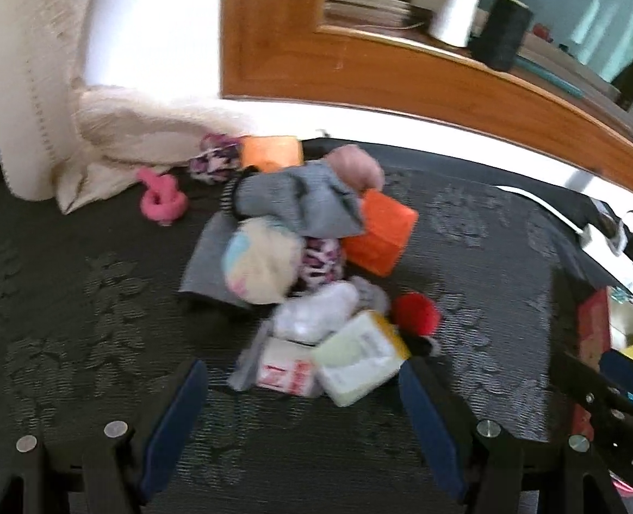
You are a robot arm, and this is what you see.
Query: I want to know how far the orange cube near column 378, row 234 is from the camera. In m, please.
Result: 0.282 m.
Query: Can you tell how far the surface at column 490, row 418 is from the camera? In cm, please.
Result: I'd estimate 24.9 cm.
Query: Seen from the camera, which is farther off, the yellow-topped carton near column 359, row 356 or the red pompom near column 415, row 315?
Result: Looks like the red pompom.
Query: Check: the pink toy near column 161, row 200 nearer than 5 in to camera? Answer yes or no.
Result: no
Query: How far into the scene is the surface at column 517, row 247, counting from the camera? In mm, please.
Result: Roughly 382 mm.
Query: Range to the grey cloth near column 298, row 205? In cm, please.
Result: 23.0 cm.
